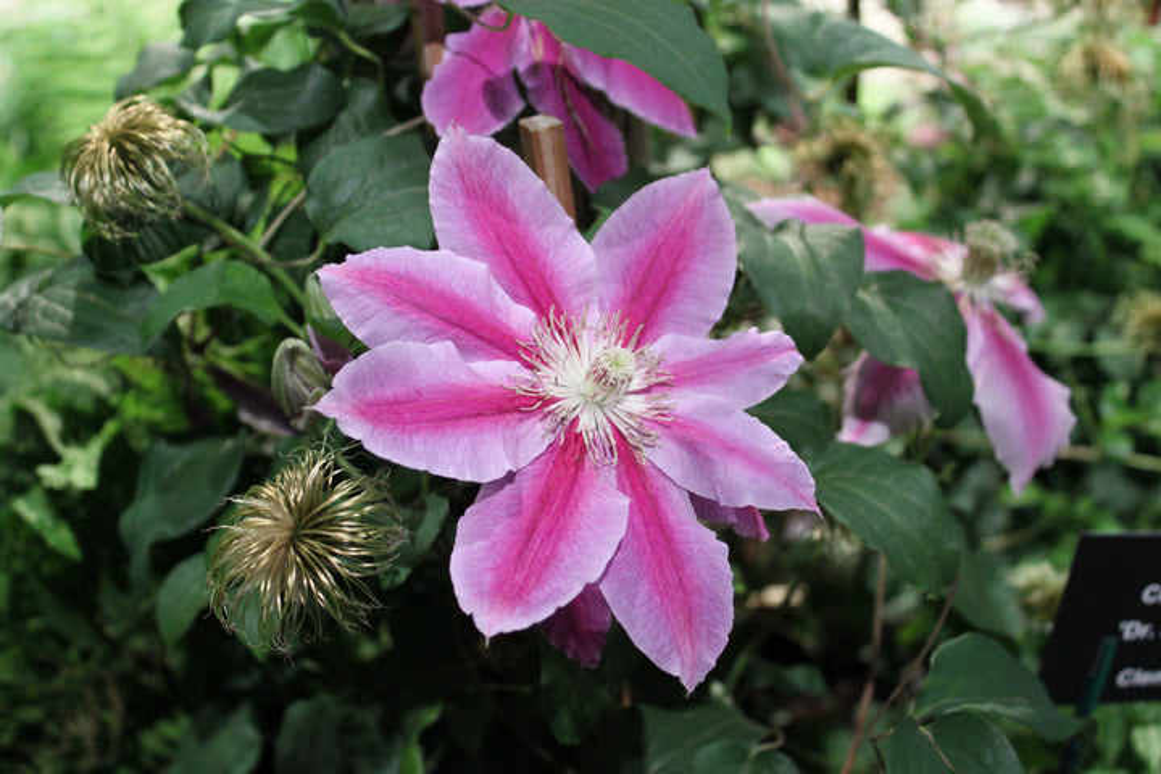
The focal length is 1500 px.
<question>Need depth of the green leaf located at (860, 55) from the camera. Measure in millimeters. Number only.</question>
<answer>527</answer>
<question>What's the distance from my viewpoint to the clematis petal located at (668, 578) (millimeters)? Number only.</question>
<answer>370</answer>
<question>Along the camera's optical axis, how much farther is the dark green leaf located at (990, 687) than the spiky seed head located at (302, 552) (millimeters)? Number only.</question>
<answer>72</answer>
<question>Would you say the garden stake located at (549, 157) lies more than 200 millimeters from where the camera is? Write 1 for yes and 0 for no.</question>
<answer>1</answer>
<question>In this picture, how far from the camera is the pink clematis flower located at (571, 402) (millimeters)? Number only.</question>
<answer>389</answer>
<question>please estimate depth for point (339, 653)
Measure in millimeters. Number only.</question>
<answer>563</answer>
<question>Estimate how far from the lens point (697, 397) is. Measure in millimeters. Number only.</question>
<answer>386</answer>
